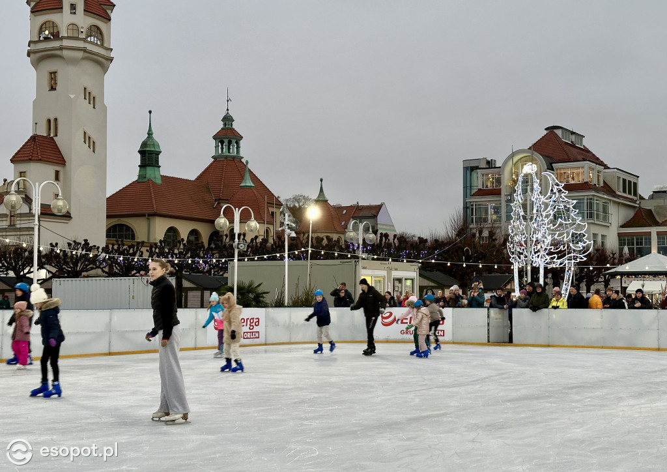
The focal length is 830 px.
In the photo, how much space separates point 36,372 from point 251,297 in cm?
1215

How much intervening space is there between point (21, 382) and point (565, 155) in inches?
2704

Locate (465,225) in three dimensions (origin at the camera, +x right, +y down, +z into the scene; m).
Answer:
(11.41, -0.87, 72.12)

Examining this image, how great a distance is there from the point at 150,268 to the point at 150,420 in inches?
66.1

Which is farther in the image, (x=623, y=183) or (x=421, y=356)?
(x=623, y=183)

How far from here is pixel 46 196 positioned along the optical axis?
217ft

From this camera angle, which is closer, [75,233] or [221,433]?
[221,433]

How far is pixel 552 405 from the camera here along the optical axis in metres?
10.7

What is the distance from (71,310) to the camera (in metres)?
19.8

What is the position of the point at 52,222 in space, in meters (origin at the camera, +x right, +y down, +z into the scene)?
(-20.56, -0.98, 60.97)

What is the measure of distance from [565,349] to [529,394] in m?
11.0

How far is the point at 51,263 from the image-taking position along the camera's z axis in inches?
1896

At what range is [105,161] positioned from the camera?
65.7 meters

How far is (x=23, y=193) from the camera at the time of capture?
68.4m

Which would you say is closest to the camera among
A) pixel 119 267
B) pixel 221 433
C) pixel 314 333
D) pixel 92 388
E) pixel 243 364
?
pixel 221 433

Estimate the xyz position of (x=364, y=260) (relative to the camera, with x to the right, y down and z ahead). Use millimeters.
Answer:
(1190, 940, 32062)

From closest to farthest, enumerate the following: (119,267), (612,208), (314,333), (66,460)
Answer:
(66,460) → (314,333) → (119,267) → (612,208)

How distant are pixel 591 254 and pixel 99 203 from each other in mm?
37866

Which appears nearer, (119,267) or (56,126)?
(119,267)

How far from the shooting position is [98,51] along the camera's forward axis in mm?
62719

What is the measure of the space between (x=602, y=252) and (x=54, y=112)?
4384 centimetres

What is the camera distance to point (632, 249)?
75625 mm

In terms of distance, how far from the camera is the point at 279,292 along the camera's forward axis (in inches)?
1286
